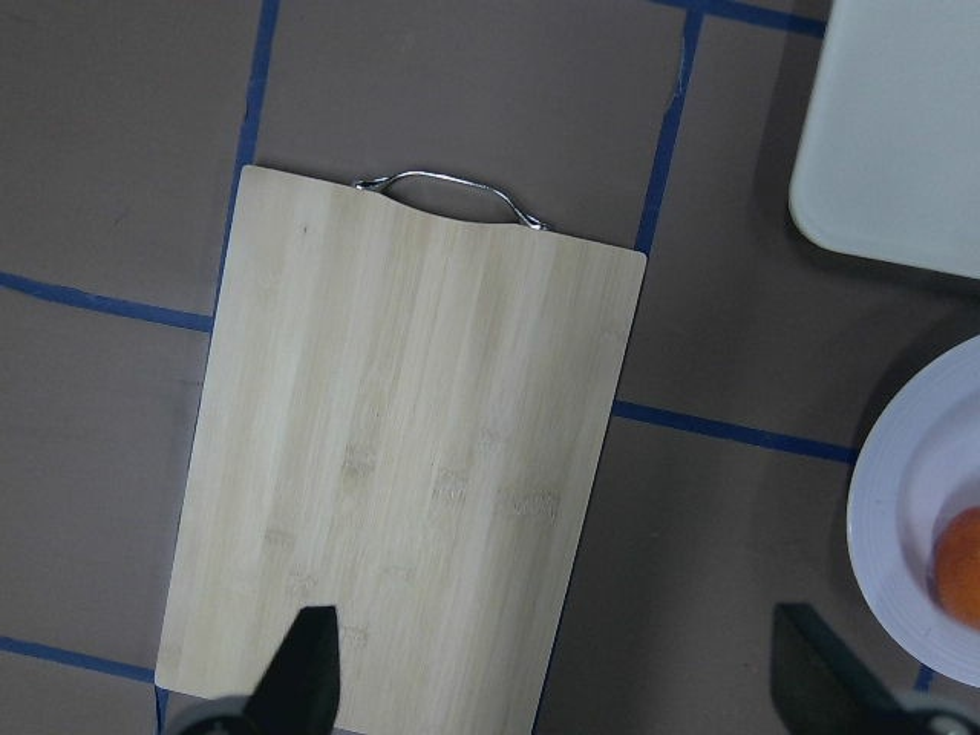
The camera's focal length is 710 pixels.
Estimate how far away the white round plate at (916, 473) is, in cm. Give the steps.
Actual size: about 16.7 cm
Edges: (913, 378), (913, 656)
Size in the image = 656 - 378 = 278 px
Distance = focal length * actual size / size in the image = 710 * 16.7 / 278 = 42.7 cm
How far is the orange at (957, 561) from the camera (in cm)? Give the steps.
Actual size: about 6.0 cm
Edges: (957, 516), (957, 617)
Size in the image = 617 - 516 = 101 px
Distance = focal length * actual size / size in the image = 710 * 6.0 / 101 = 42.2 cm
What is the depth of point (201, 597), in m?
0.44
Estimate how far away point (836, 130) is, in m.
0.40
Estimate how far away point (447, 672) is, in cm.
44.3
